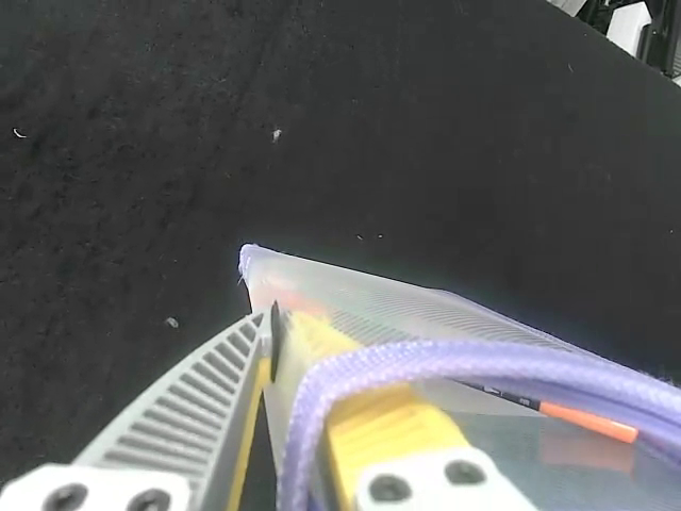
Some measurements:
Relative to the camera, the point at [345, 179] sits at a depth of 28 cm.
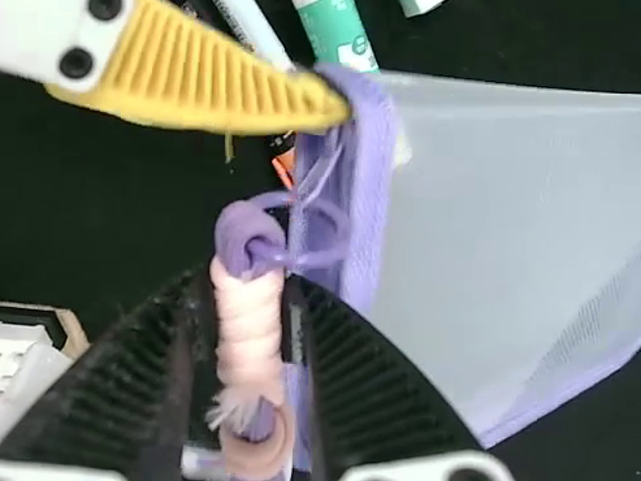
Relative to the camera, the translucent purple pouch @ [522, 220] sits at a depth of 26 cm.
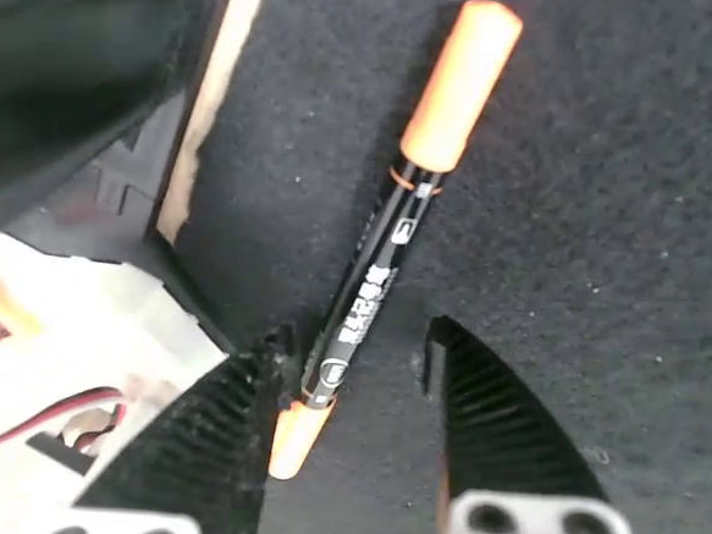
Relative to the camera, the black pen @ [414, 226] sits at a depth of 11 cm.
